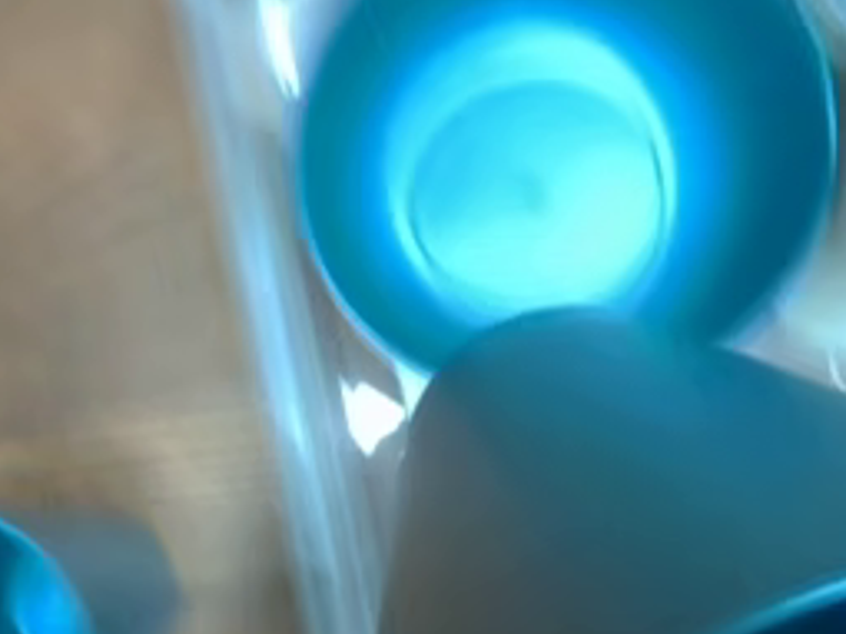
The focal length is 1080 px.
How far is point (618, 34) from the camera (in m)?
0.384
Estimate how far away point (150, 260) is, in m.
0.435
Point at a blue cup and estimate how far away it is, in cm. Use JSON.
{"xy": [565, 147], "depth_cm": 40.0}
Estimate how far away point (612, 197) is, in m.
0.400
